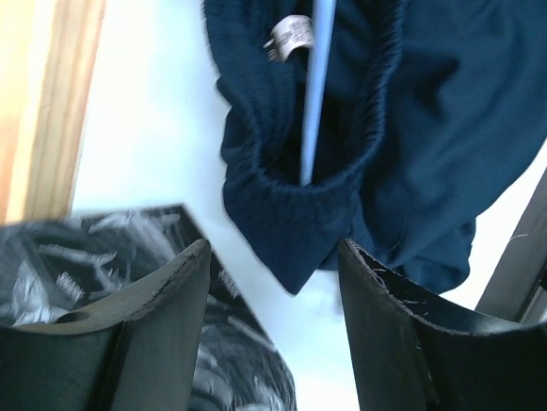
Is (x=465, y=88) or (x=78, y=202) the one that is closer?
(x=465, y=88)

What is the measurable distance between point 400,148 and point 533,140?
79 millimetres

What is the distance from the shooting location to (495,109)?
21.6 cm

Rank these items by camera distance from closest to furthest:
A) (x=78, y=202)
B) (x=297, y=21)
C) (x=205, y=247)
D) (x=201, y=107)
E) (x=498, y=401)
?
1. (x=498, y=401)
2. (x=205, y=247)
3. (x=297, y=21)
4. (x=201, y=107)
5. (x=78, y=202)

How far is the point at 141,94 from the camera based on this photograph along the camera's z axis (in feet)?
1.003

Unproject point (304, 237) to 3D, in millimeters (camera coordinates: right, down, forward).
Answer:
(15, 15, 178)

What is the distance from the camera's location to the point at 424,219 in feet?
0.729

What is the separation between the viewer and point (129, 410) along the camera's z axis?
7.3 centimetres

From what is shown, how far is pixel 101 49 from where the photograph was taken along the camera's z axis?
0.307 meters

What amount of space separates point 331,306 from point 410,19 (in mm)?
212

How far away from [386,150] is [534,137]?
0.087 metres

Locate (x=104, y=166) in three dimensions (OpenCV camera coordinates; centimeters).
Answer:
(-14.9, -3.5, 32.6)

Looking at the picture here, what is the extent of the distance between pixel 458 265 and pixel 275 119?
6.22 inches

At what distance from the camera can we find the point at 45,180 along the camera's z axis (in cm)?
30.4

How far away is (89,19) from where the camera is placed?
286 mm

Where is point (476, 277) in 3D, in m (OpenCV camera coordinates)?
(0.150, 0.053, 0.267)

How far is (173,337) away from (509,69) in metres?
0.233

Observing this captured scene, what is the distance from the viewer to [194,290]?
120 millimetres

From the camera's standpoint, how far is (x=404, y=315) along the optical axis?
0.075m

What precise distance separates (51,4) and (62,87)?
5.7cm

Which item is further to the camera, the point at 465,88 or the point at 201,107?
the point at 201,107

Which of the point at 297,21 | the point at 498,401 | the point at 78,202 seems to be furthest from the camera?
the point at 78,202

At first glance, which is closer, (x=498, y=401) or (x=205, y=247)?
(x=498, y=401)
